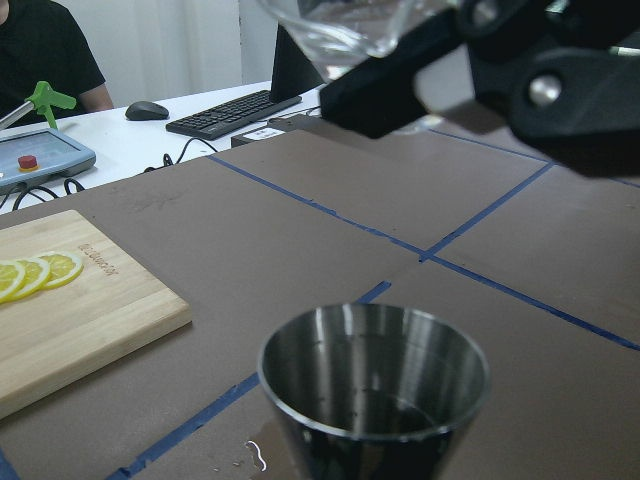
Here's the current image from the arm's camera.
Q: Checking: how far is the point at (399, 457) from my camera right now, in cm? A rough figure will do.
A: 9cm
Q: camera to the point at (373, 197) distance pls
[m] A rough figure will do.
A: 0.62m
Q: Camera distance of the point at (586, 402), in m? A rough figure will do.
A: 0.34m
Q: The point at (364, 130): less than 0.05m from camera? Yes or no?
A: no
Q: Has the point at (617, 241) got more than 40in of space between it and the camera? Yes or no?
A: no
